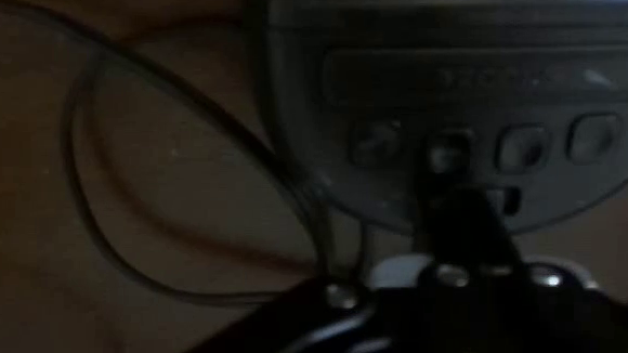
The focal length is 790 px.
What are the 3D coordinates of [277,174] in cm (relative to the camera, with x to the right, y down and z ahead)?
(-1.0, -0.1, 21.6)

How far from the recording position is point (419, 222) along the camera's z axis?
163mm

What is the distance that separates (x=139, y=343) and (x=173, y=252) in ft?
0.11

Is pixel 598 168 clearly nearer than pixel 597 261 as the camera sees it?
Yes

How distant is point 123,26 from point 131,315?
8.7 cm

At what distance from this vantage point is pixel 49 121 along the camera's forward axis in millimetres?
211

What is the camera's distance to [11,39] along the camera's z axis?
0.20 meters

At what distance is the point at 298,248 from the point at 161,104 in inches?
2.22

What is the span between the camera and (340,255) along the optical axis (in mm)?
227

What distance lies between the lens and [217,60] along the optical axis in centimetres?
20.5

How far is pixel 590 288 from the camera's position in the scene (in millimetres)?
127

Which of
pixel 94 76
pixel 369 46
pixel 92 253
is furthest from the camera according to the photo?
pixel 92 253

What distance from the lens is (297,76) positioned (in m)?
0.17

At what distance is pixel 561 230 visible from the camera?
229 mm

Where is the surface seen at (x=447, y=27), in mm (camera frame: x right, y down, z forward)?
(27, -30, 160)

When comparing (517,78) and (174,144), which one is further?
(174,144)

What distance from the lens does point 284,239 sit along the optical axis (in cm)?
22.6

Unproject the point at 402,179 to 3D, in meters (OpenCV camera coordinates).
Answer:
(0.019, 0.001, 0.175)

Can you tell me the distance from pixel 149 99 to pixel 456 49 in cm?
8.7

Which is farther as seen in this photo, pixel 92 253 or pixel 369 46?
pixel 92 253

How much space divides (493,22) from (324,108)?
39 mm

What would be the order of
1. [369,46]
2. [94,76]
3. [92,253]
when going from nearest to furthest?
[369,46]
[94,76]
[92,253]

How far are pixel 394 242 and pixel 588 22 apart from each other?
8.7 centimetres
